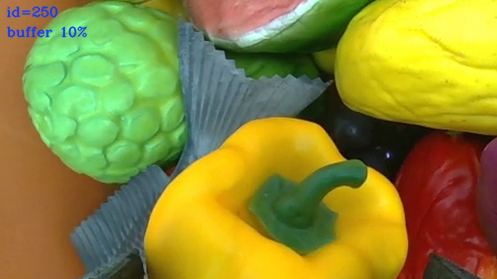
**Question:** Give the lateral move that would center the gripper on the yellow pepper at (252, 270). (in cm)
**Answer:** Left by 0.8 cm

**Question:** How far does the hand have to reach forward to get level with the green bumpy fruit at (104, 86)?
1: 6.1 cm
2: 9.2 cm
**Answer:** 1

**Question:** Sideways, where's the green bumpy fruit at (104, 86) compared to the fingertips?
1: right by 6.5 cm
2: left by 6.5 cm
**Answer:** 2

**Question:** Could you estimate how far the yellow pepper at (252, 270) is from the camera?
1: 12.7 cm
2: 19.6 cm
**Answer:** 1

